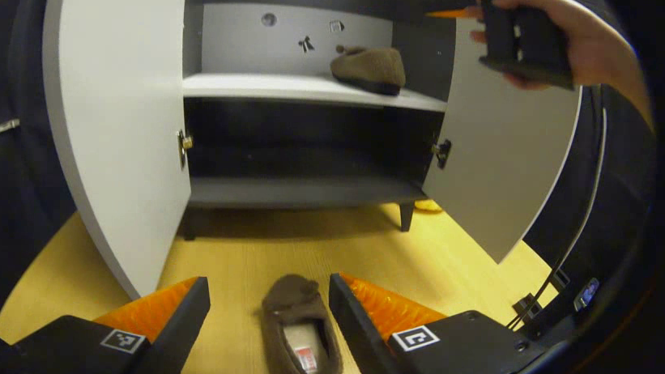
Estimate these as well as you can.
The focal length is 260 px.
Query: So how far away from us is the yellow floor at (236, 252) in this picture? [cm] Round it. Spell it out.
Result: forty-four centimetres
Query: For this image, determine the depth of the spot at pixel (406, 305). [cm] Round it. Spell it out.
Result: eleven centimetres
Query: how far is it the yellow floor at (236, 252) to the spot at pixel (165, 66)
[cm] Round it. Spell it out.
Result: thirty-seven centimetres
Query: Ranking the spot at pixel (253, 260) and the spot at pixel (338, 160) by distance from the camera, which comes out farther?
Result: the spot at pixel (338, 160)
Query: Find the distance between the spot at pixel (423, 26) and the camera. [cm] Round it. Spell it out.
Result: forty-five centimetres
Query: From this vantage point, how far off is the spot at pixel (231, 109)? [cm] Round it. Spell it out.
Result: fifty-five centimetres
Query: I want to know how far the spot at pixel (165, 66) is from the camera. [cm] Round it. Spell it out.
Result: twenty-one centimetres
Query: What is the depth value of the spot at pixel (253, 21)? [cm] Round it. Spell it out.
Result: forty-seven centimetres
